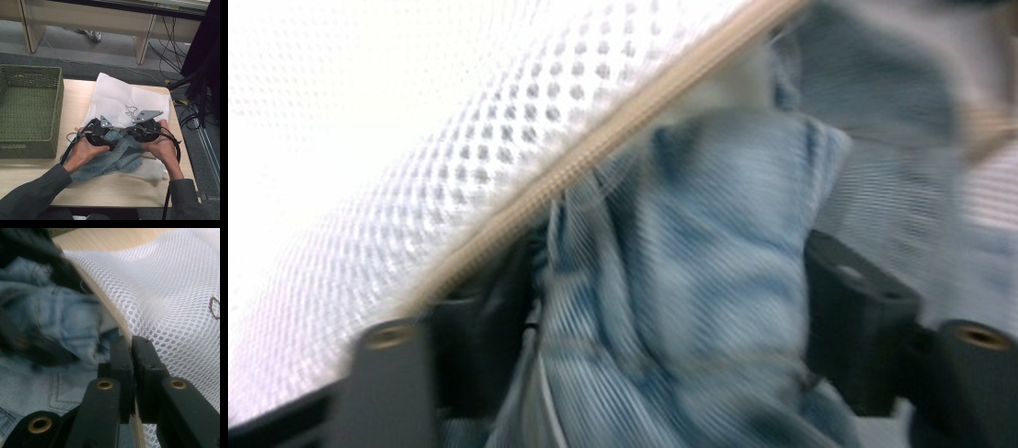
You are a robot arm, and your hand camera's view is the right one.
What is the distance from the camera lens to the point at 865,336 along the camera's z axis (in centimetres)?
6.9

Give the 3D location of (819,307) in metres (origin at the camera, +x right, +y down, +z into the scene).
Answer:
(0.038, 0.016, 0.078)

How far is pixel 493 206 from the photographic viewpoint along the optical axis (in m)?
0.078

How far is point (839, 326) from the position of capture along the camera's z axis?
74 mm

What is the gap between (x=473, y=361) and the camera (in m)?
0.072

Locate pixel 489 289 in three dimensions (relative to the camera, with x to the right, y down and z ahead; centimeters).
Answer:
(-2.6, 1.3, 7.8)

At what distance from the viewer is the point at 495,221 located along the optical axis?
0.079 m

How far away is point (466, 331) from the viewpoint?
0.232 feet

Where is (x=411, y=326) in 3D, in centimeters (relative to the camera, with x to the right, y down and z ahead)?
(-3.6, 1.7, 6.9)

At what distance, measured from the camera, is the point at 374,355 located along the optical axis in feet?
0.205

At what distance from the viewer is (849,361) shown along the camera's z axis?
0.072 m

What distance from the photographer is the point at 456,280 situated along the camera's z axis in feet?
0.266
